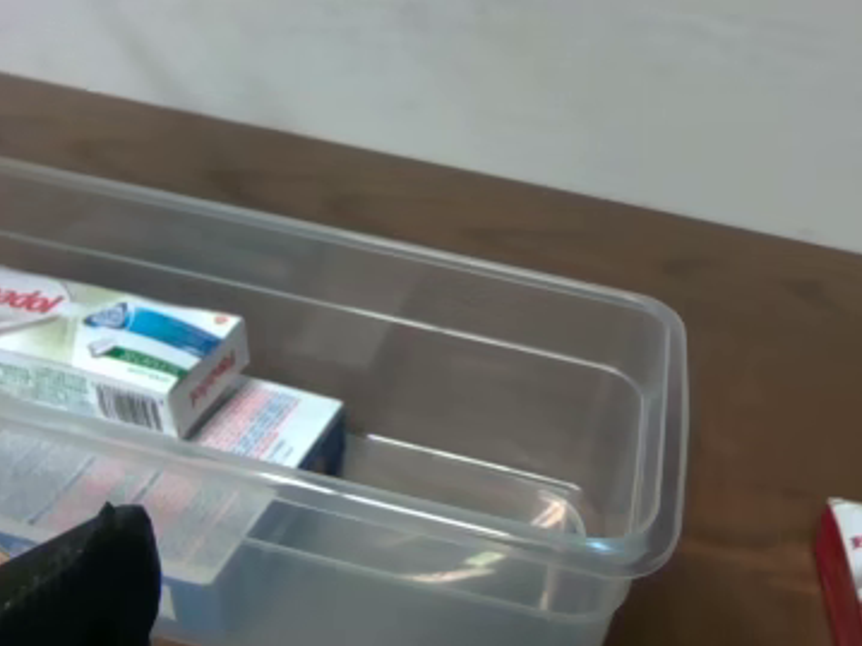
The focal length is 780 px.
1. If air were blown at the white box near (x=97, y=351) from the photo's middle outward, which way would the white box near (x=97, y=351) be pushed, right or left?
left
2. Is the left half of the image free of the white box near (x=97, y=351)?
no
